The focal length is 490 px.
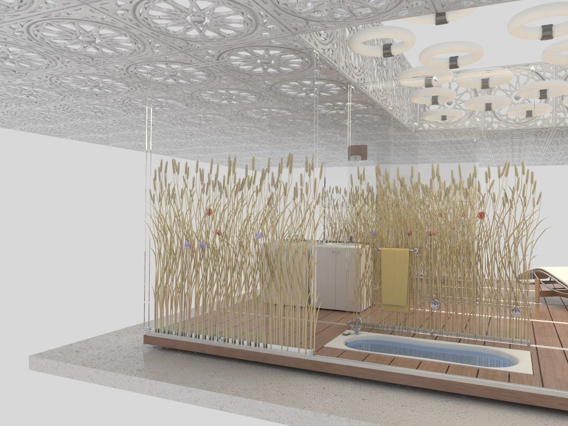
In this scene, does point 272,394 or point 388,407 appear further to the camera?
point 272,394

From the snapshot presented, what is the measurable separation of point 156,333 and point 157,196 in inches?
52.9

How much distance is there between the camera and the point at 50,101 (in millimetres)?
7164

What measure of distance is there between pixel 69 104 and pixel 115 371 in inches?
185

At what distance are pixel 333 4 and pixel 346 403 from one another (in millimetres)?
3222

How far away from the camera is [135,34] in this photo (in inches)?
174

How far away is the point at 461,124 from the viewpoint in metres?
4.83

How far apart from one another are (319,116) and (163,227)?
298cm

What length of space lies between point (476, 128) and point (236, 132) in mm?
2323

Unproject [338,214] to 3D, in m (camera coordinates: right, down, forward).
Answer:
(0.74, 0.03, 6.65)

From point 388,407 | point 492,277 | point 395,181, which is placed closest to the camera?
point 388,407

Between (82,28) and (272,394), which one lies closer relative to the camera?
(272,394)

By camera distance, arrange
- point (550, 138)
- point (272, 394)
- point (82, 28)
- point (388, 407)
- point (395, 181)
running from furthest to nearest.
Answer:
point (550, 138), point (395, 181), point (82, 28), point (272, 394), point (388, 407)

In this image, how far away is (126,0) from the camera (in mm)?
3690

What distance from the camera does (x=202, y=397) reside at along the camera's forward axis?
12.5ft

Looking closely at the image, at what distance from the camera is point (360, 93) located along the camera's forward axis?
17.3ft

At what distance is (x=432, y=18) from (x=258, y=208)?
239 cm

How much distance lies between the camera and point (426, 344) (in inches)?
185

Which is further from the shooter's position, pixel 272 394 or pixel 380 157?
pixel 380 157

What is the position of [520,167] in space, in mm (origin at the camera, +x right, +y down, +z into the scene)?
(2213, -424, 4612)

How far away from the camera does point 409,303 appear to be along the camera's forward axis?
504 cm

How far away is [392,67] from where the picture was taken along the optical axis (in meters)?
7.86

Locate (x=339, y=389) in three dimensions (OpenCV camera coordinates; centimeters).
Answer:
(43, 138, 386)
